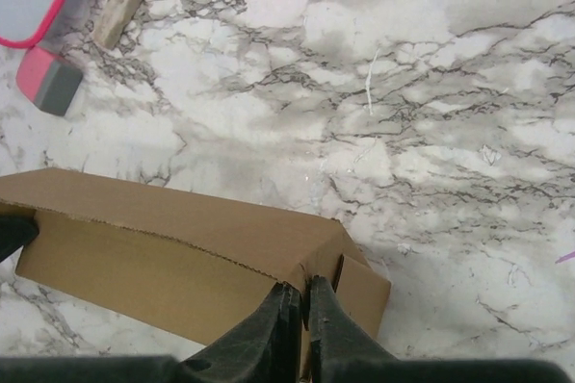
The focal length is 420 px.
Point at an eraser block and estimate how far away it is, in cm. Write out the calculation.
Pixel: (47, 77)
Edge pixels: (18, 67), (74, 94)
Size in pixels = √((74 - 18)² + (94 - 67)²) = 62 px
Physical size ≈ 5.4 cm
Distance = focal length · physical size / size in pixels = 420 · 5.4 / 62 = 36.6 cm
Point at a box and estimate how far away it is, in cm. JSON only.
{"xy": [175, 257], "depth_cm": 19.5}
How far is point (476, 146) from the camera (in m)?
0.227
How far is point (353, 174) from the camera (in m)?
0.254
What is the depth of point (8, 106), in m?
0.390
